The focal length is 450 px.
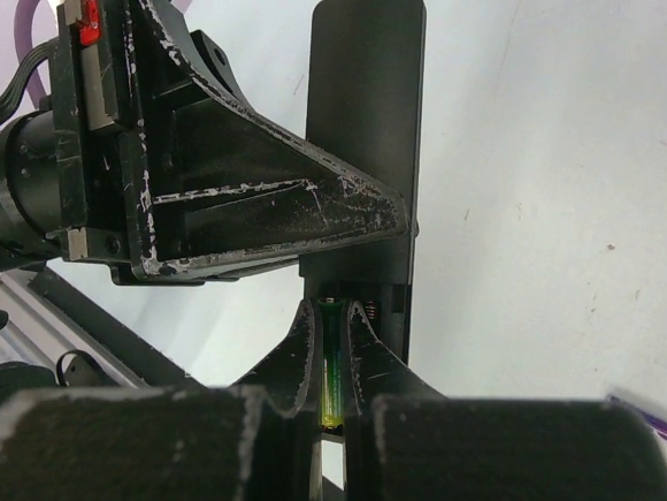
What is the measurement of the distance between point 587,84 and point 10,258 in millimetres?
400

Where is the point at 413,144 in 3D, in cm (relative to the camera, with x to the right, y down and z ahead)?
(2.6, -3.4, 14.4)

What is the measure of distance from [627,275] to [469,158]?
0.149m

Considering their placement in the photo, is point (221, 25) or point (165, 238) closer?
point (165, 238)

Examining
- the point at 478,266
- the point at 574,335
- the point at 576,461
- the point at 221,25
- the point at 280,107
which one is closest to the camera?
the point at 576,461

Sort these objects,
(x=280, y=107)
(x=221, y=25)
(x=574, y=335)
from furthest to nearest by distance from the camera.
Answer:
(x=221, y=25)
(x=280, y=107)
(x=574, y=335)

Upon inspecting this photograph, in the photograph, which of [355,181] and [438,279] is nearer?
[355,181]

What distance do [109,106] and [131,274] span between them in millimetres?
55

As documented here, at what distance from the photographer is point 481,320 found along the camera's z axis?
0.334 meters

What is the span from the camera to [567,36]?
375 millimetres

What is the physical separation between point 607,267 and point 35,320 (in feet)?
1.968

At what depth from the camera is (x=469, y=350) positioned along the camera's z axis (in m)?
0.331

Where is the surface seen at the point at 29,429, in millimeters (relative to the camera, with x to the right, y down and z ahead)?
(-23, 13, 33)

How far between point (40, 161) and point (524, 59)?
37.4cm

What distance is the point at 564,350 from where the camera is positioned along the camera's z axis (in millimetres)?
305

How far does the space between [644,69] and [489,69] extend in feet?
0.383

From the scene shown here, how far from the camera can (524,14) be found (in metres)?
0.398

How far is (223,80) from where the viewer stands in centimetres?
18.4

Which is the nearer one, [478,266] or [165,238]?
[165,238]

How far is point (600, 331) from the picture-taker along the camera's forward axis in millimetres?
299

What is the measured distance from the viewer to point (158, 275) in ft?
0.464

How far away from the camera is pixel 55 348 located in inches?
19.91

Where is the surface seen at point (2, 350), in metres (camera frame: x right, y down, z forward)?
(-0.402, 0.122, 0.542)
